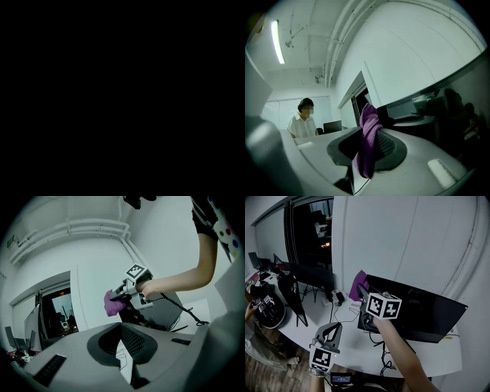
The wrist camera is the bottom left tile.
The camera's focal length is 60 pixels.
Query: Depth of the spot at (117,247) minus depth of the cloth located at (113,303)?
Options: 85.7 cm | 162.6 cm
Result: 85.7 cm
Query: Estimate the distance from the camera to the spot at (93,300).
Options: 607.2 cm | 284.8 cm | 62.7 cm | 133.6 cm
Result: 62.7 cm
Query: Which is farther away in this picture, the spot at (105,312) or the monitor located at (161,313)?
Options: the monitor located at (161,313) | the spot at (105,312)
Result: the spot at (105,312)
